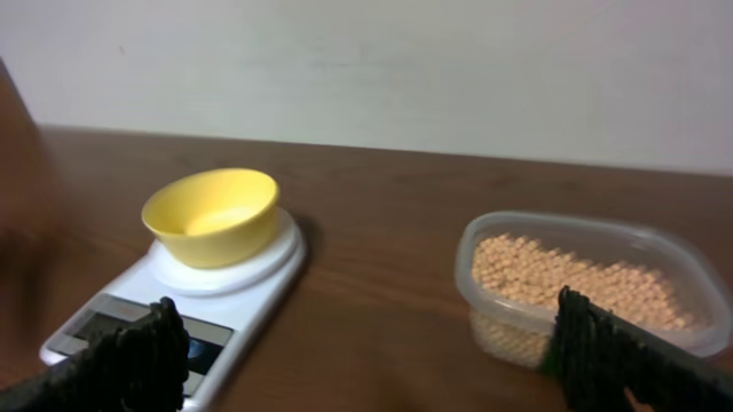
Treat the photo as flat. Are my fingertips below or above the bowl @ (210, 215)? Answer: below
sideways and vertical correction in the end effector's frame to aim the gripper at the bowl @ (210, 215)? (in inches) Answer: left 6.3, down 3.9
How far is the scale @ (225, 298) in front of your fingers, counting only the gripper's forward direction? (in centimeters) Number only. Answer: 18.2
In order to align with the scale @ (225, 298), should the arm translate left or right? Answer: left
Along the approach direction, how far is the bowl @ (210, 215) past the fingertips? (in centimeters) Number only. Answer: 27.3
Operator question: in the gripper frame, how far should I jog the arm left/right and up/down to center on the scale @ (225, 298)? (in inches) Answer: left 4.7, down 5.2
